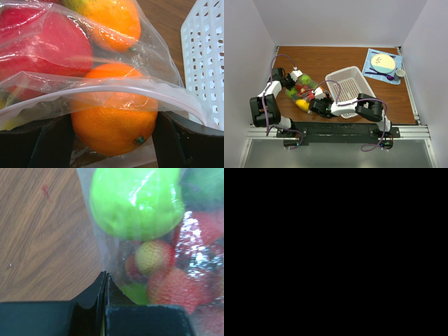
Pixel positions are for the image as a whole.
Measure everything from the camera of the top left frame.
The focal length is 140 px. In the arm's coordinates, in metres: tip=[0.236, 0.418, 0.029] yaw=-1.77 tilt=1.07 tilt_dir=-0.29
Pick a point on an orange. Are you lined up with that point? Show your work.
Orange: pixel (112, 134)
Spot straight below the gripper: (113, 102)
Gap right in the picture ≈ -0.009 m
Gap up in the picture ≈ -0.026 m
Picture right, in the arm's axes = (cos(yaw), sin(yaw)) = (cos(-1.77), sin(-1.77)) = (-0.198, -0.980)
Picture up, in the arm's axes = (-sin(yaw), cos(yaw)) = (0.980, -0.198)
Move = gap right * picture right + gap up * picture up = -0.009 * (-0.198, -0.980) + (-0.026) * (0.980, -0.198) = (-0.024, 0.014) m
New position = tip + move = (0.236, 0.418) + (-0.024, 0.014) = (0.212, 0.432) m
Distance to move = sqrt((-0.024)^2 + 0.014^2) = 0.028 m
Lined up (within 0.02 m)? 0.028 >= 0.02, so no
